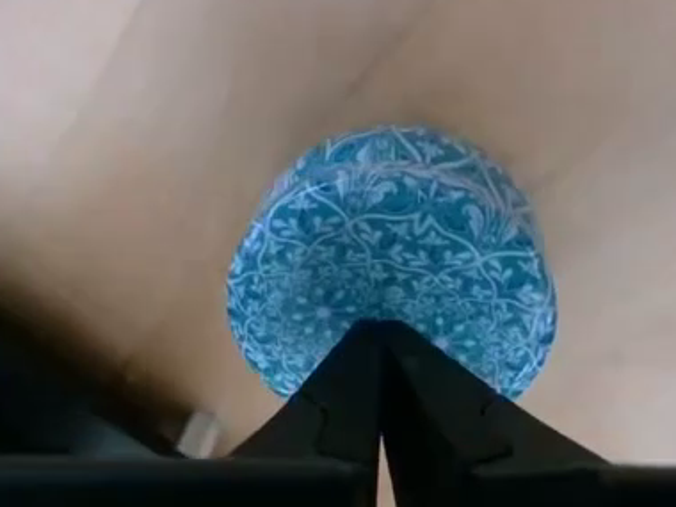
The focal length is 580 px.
I'm checking: the point at column 452, row 273 further than 0.05m from the camera? Answer in JSON.
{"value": true}
what depth is the point at column 404, row 166 at
Answer in m. Answer in JSON.
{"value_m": 0.102}
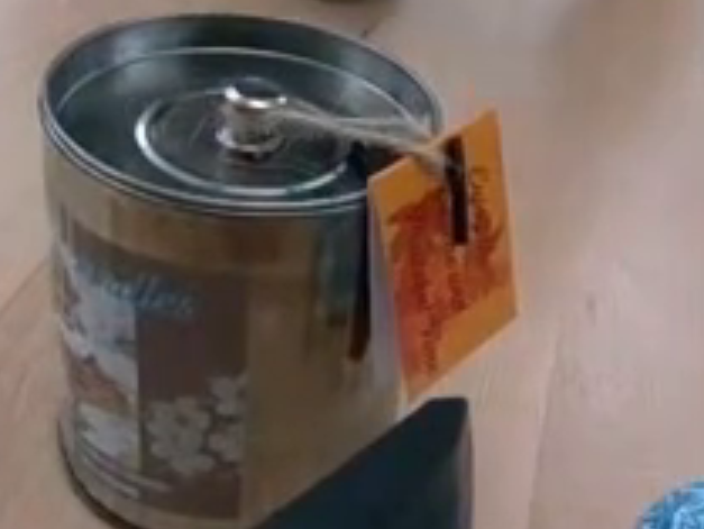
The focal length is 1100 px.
I'm checking: the point at column 432, row 170 further than 0.41m from the camera? Answer in JSON.
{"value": false}
what depth is the point at column 385, row 193 at
Answer in m. Answer in JSON.
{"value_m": 0.199}
